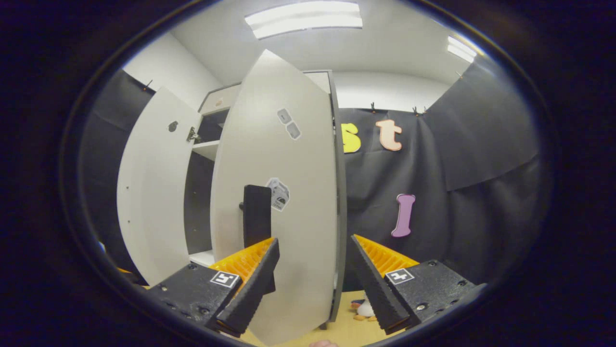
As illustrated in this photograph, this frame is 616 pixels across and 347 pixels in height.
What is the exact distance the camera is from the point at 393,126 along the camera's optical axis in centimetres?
89.9

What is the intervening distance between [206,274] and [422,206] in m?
1.02

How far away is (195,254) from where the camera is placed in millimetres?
397

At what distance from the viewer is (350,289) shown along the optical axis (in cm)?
71.2

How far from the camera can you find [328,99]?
38.7 cm

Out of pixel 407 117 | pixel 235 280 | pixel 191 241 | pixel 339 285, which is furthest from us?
pixel 407 117

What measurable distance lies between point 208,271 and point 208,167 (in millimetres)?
590

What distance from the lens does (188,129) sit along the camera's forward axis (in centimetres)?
38.7

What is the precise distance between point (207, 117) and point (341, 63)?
1.54 metres

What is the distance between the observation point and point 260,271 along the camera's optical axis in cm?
8.7

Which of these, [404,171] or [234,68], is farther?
[234,68]

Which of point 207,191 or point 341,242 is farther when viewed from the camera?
point 207,191

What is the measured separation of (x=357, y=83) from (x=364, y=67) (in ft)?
1.40

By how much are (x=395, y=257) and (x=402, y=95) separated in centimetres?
147.7

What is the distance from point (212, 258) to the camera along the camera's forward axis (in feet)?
1.41

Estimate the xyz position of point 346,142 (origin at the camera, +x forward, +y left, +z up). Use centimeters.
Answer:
(92.9, -23.9, 24.4)

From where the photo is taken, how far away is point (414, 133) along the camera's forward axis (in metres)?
0.84

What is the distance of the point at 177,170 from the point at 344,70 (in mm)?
1750

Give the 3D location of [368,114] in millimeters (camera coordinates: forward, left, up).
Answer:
(987, -440, 520)

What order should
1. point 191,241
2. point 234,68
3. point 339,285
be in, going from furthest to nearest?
point 234,68 > point 191,241 > point 339,285

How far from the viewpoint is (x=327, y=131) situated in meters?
0.35

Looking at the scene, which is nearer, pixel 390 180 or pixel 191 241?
pixel 191 241

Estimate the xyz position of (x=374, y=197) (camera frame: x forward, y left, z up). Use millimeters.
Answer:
(819, -373, -133)
